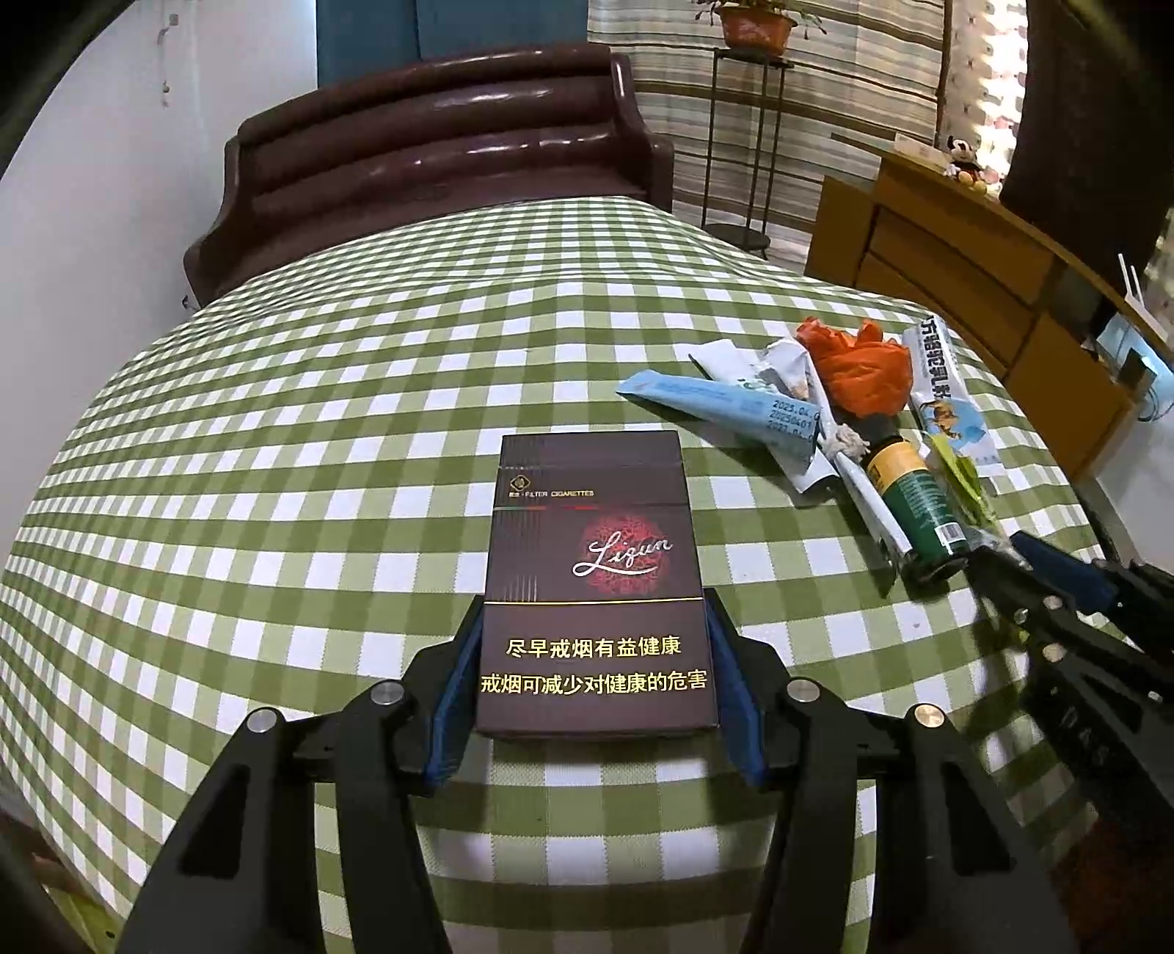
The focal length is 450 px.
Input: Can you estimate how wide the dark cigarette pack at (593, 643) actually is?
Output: 5.2 cm.
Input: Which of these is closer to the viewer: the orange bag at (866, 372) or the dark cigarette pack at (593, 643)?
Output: The dark cigarette pack.
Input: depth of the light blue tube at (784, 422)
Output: 14.9 cm.
